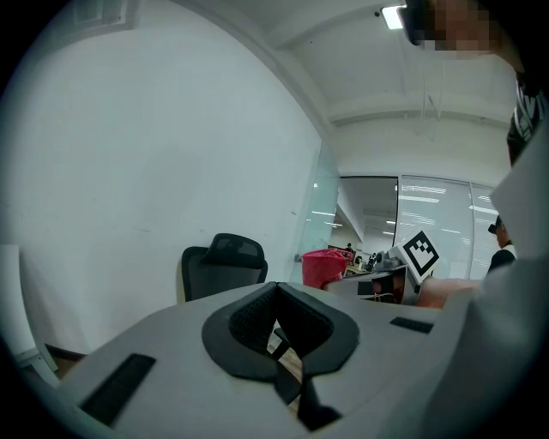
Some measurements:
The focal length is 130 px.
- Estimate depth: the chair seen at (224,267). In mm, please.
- ~673 millimeters
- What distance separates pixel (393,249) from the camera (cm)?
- ~16.5 centimeters
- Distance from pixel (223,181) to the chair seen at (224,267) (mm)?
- ~498 millimeters
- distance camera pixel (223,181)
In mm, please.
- ~724 millimeters
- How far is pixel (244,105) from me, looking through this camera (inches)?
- ~28.7 inches
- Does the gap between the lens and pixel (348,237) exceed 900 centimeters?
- no
